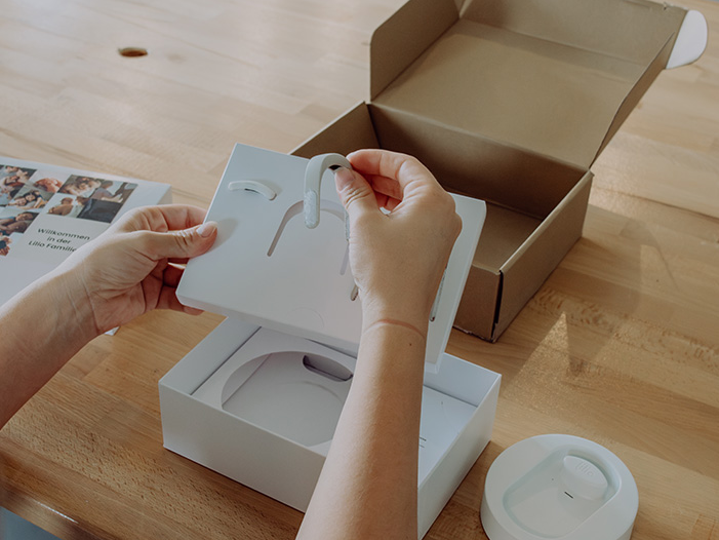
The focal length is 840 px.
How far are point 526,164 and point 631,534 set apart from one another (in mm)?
485

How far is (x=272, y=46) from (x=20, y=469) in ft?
3.14

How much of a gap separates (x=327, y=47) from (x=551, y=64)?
0.44 m

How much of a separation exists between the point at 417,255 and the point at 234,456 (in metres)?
0.22

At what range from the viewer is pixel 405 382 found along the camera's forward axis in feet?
1.89

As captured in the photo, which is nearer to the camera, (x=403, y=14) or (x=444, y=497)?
(x=444, y=497)

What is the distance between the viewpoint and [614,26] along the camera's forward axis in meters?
1.19

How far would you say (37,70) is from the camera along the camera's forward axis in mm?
1367

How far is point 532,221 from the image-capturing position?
3.51ft

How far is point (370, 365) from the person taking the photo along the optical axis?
0.58 m

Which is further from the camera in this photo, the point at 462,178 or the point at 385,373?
the point at 462,178

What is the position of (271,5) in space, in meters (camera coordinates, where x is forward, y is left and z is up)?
(1.61, 0.17, 0.51)

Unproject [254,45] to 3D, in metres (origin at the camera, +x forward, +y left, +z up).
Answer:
(1.46, 0.18, 0.39)

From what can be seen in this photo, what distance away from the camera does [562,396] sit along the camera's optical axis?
803mm

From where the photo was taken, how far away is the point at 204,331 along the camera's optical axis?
2.82 ft

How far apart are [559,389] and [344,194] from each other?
0.98 feet

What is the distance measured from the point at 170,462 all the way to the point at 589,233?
593 millimetres

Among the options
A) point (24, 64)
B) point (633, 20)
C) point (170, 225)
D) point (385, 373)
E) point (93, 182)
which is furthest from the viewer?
point (24, 64)

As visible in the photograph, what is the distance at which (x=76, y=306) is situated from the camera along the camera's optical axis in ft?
2.45

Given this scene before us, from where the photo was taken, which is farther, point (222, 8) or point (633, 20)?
point (222, 8)

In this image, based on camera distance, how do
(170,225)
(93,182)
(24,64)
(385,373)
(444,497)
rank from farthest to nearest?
(24,64)
(93,182)
(170,225)
(444,497)
(385,373)

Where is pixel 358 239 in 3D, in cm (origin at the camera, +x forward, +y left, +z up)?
(64, 0, 2)

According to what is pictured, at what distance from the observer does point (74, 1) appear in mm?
1611
